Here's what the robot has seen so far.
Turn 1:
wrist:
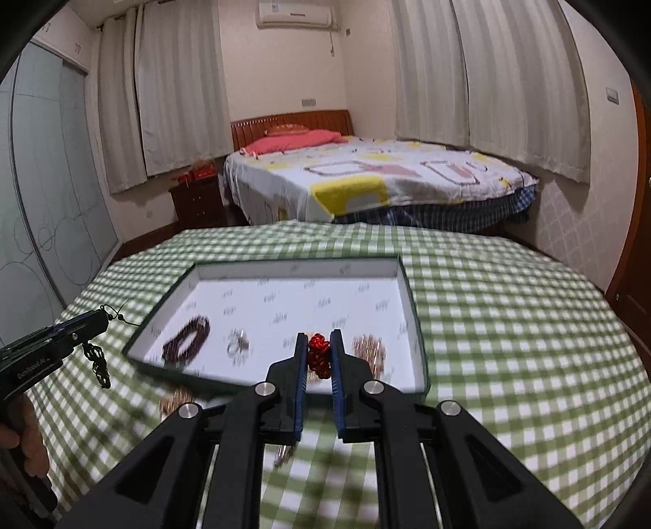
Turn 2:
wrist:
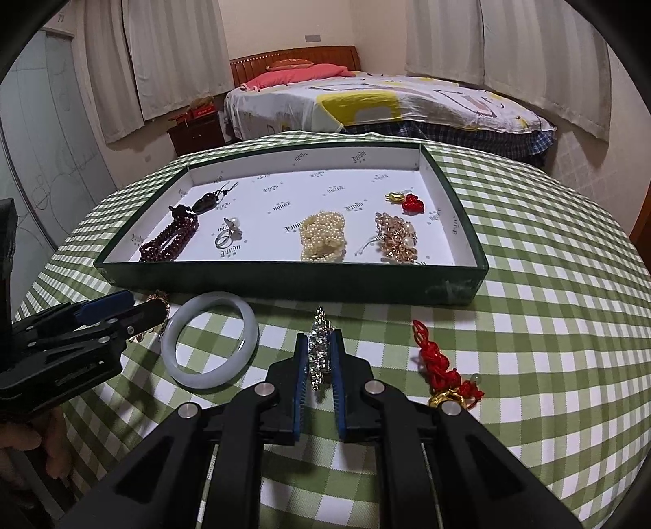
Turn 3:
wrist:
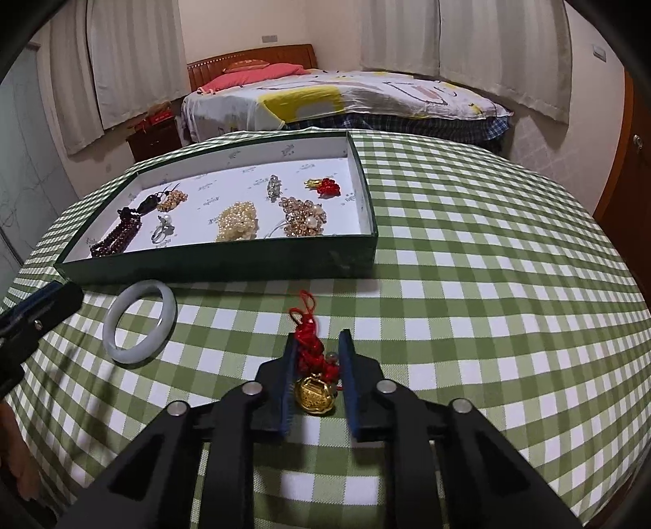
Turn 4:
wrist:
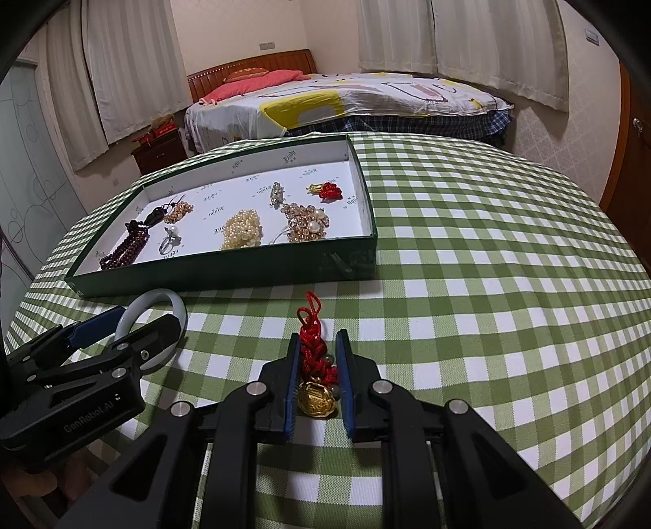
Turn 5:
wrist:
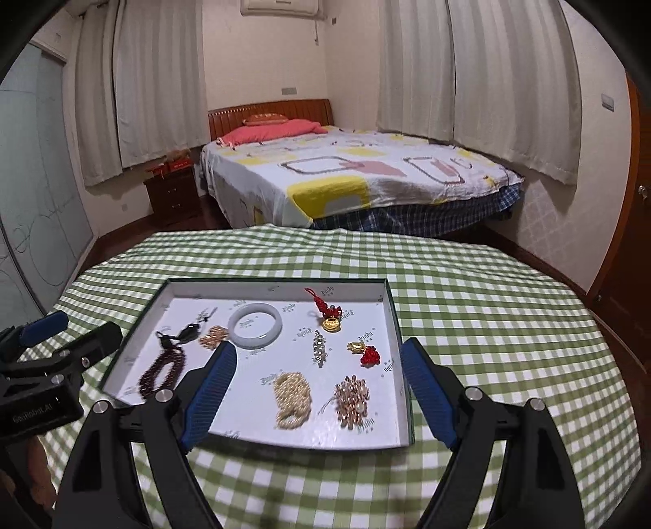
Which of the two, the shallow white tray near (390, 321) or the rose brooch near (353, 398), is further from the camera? That's the shallow white tray.
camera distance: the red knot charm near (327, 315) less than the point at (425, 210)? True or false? True.
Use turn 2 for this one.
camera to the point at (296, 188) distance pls 0.266m.
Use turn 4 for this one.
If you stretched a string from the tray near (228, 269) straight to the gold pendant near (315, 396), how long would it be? approx 0.096m
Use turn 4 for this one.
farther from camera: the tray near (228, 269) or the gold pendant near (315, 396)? That's the tray.
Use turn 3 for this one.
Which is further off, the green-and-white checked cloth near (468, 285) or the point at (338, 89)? The point at (338, 89) is the more distant one.
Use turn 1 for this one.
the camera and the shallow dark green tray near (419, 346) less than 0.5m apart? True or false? True.
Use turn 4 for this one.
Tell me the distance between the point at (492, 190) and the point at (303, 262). That's roughly 0.240m.
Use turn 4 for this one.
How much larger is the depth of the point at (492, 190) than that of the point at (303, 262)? About 0.072m further away.
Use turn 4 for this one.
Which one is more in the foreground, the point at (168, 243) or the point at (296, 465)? That's the point at (296, 465).
